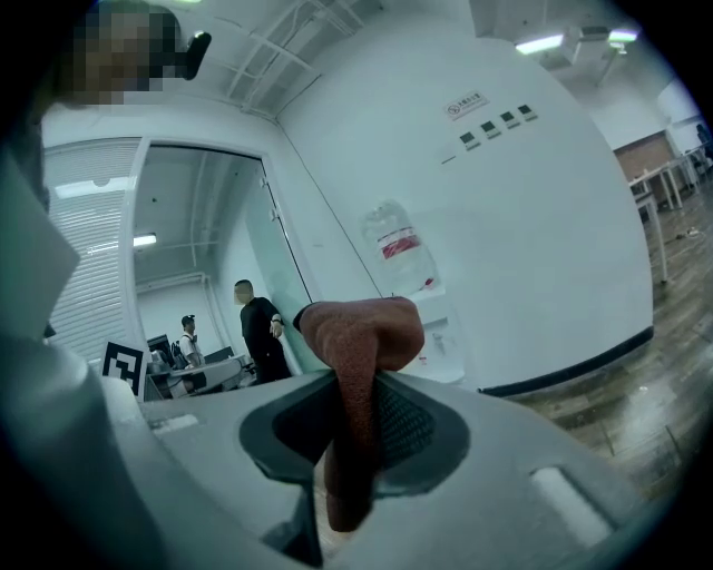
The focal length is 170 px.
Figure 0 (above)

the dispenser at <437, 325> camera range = 64.2 cm
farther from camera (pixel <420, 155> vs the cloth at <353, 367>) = pixel <420, 155>
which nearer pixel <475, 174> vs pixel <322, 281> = pixel <475, 174>
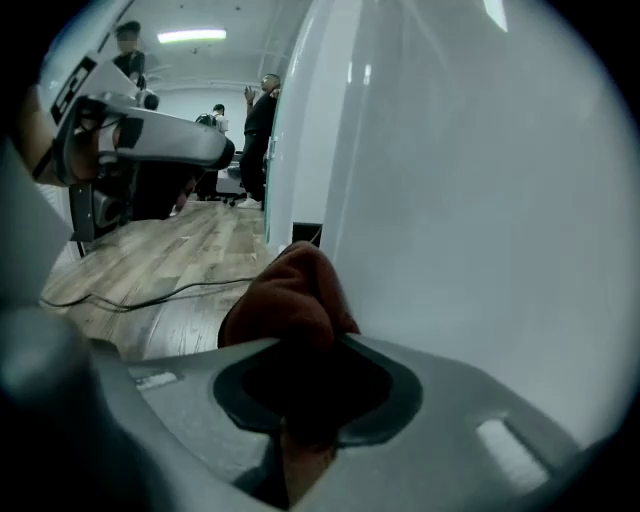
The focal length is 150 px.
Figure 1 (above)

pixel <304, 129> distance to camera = 39.9 cm
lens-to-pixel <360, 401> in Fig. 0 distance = 9.2 cm
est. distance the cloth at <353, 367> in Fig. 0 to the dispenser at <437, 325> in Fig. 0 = 64.8 cm
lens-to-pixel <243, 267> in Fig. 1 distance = 40.1 cm
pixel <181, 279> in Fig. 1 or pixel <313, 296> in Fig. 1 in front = pixel <313, 296> in Fig. 1
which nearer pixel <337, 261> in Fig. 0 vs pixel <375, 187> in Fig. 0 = pixel <375, 187> in Fig. 0
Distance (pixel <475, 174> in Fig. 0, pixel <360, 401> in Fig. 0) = 99.1 cm
